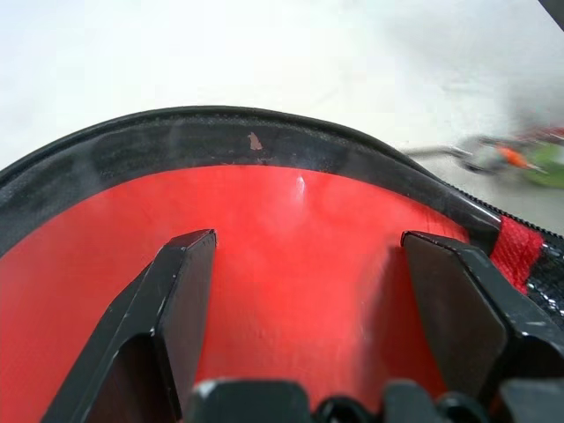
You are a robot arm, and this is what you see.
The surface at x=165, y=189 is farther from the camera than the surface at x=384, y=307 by 2cm.
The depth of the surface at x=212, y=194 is 12cm.
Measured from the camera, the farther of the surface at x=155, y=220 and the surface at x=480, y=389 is the surface at x=155, y=220.
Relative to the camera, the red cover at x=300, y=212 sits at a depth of 11cm.
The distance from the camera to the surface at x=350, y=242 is 11cm.
